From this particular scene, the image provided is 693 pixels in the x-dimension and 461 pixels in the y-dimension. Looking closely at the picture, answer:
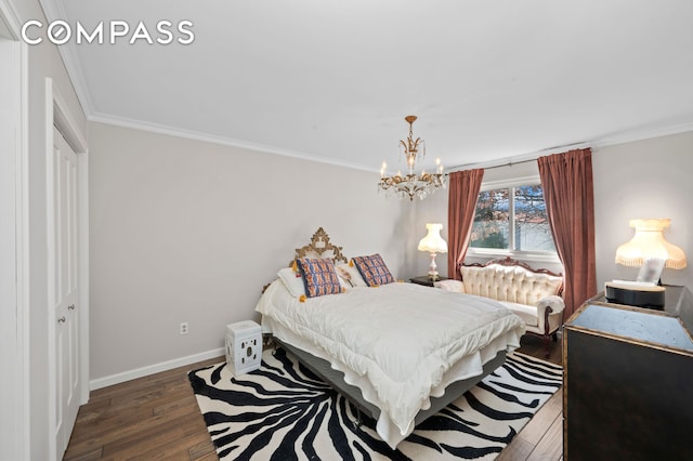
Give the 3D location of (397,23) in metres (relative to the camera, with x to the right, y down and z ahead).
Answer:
(0.28, -1.15, 1.57)

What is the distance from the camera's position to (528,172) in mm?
4152

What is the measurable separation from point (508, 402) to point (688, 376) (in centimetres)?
169

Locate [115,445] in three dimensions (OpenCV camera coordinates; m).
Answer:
(-1.61, 1.49, 1.98)

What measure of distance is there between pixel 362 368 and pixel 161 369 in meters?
2.35

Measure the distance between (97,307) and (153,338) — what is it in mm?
587

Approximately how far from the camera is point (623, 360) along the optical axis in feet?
3.94

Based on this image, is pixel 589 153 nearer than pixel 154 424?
No

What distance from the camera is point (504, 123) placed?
9.80 feet

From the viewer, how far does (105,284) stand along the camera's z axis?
275 centimetres

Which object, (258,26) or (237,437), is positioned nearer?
(258,26)

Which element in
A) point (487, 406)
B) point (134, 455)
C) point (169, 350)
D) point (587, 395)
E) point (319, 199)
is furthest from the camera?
point (319, 199)

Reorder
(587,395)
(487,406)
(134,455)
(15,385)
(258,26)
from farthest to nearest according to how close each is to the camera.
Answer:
(487,406)
(134,455)
(258,26)
(587,395)
(15,385)

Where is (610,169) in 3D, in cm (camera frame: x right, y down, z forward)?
(322, -75, 348)

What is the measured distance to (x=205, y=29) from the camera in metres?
1.63

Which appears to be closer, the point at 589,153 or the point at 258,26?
the point at 258,26

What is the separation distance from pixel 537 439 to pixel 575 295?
226 centimetres

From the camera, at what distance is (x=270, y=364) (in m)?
3.14

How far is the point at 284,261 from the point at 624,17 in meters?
3.69

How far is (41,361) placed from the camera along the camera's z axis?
1284mm

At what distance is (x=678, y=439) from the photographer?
108cm

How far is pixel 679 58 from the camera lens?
188 cm

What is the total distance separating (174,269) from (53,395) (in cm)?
179
